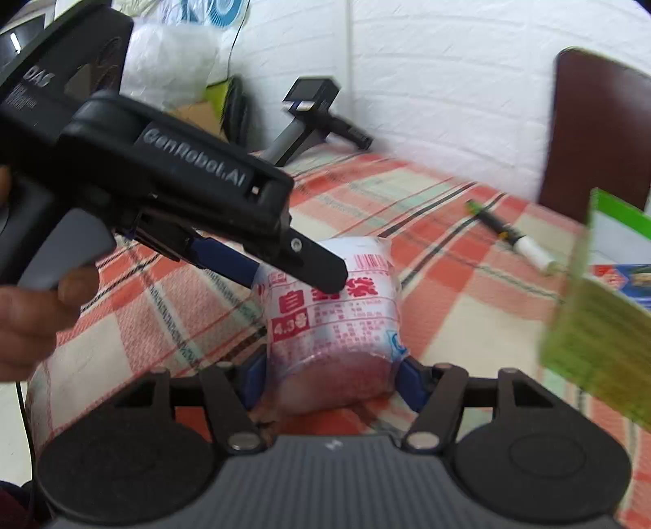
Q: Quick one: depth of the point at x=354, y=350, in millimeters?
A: approx. 109 millimeters
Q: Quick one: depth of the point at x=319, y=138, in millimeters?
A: approx. 495 millimeters
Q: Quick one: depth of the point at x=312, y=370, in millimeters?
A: approx. 110 millimeters
